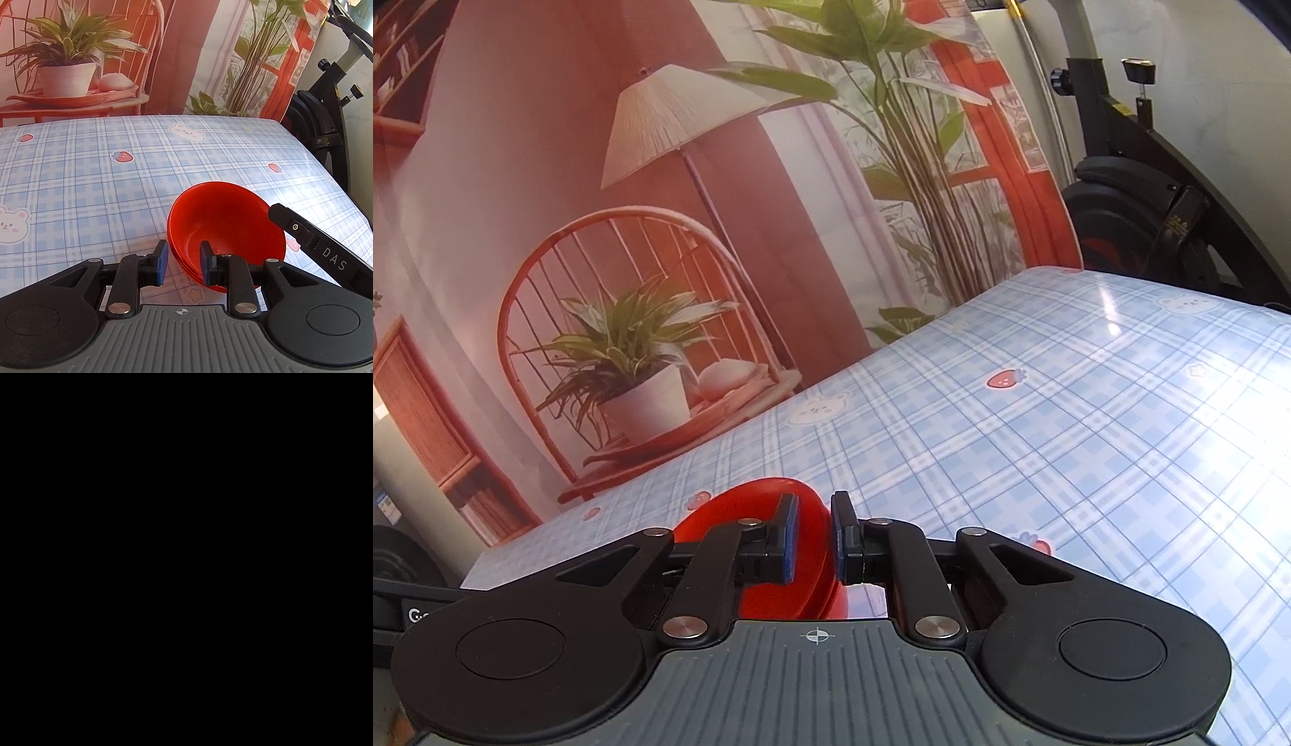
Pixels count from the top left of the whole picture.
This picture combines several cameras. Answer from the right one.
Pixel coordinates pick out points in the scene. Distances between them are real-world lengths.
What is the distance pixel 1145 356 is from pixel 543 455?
0.802 m

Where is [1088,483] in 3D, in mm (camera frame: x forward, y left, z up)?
(187, -143, -44)

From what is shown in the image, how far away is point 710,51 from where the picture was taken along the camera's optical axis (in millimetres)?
423

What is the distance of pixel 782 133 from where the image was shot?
49.1 cm

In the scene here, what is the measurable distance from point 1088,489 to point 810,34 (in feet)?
2.039

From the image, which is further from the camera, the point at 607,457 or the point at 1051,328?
the point at 607,457

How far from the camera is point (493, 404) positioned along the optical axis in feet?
1.859

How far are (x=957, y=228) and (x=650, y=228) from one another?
17.26 inches

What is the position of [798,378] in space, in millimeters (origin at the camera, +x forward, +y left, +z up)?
(644, 22, 33)

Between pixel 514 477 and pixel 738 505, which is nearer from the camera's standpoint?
pixel 738 505

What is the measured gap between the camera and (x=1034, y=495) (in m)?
0.202

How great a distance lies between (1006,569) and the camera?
6.9 centimetres

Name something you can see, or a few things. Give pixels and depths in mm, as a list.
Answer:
- tablecloth (1089, 401): 233 mm

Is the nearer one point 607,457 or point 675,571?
point 675,571

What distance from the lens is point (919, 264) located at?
59.4cm

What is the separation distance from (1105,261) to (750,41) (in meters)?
0.702

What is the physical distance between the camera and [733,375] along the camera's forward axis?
24.43 inches

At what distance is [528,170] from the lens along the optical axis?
0.443 m
